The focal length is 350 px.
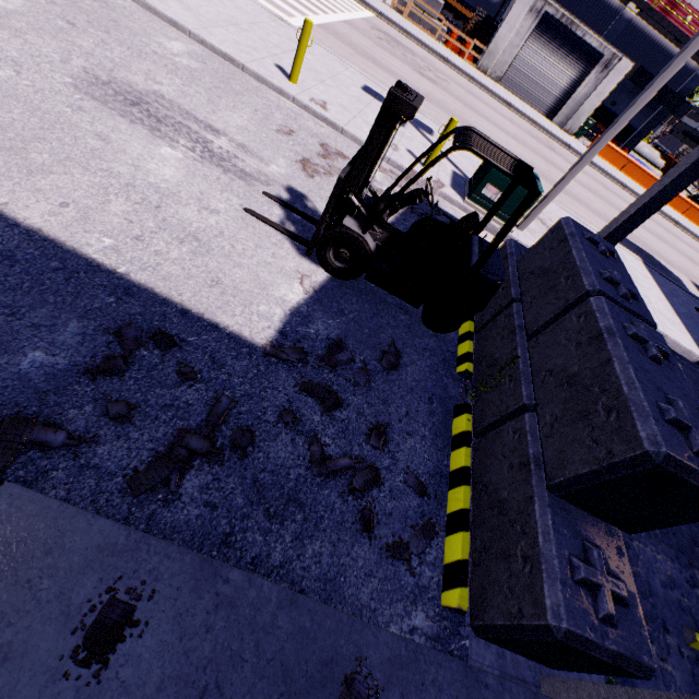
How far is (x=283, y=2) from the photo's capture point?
1347 centimetres

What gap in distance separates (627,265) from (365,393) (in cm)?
1254

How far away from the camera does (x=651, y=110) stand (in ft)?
101

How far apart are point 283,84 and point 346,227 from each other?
5.83 metres

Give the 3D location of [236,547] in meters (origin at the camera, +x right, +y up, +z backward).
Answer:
(-0.86, -1.50, -2.64)

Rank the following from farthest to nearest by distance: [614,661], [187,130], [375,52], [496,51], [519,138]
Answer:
[496,51] → [519,138] → [375,52] → [187,130] → [614,661]

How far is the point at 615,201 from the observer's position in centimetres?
2008

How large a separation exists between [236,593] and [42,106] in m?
6.07

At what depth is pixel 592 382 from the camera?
317 centimetres

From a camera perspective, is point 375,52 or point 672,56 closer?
point 375,52

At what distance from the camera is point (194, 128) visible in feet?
18.6

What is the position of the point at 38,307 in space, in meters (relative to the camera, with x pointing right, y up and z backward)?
(-2.69, 0.36, -3.03)

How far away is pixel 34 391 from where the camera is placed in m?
2.66

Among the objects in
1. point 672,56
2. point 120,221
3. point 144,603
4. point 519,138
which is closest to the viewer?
point 144,603

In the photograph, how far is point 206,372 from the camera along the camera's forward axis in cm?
335

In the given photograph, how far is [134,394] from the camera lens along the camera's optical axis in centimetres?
296

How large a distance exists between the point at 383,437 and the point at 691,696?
2726 millimetres

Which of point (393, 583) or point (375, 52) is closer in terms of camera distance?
point (393, 583)

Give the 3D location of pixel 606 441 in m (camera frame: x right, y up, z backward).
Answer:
(2.04, -0.73, -2.77)

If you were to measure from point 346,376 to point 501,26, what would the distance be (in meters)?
31.6

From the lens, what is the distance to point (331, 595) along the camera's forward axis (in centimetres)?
273

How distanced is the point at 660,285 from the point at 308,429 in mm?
14579

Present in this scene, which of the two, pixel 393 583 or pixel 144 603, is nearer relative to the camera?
pixel 144 603
